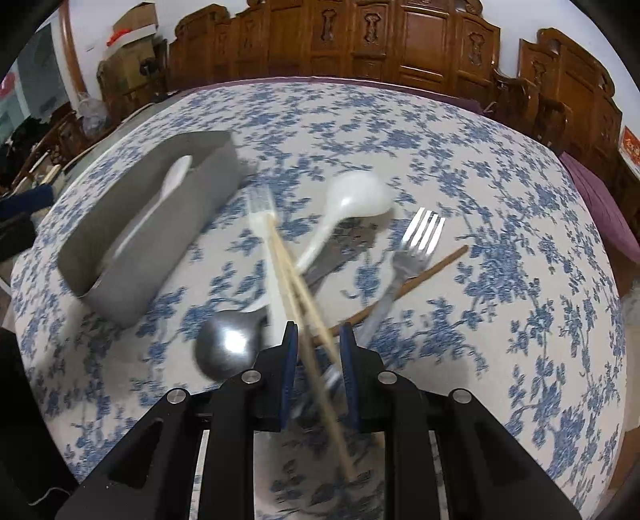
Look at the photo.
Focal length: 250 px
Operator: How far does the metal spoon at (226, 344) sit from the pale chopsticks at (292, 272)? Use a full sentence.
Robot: Measured in 3D, the distance from the pale chopsticks at (292, 272) to the metal spoon at (226, 344) is 6.6 centimetres.
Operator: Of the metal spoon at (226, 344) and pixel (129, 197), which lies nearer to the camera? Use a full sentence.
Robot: Of the metal spoon at (226, 344) and pixel (129, 197), the camera is closer to the metal spoon at (226, 344).
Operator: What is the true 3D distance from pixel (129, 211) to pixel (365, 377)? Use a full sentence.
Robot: The actual distance between pixel (129, 211) and pixel (365, 377) is close to 29.6 centimetres.
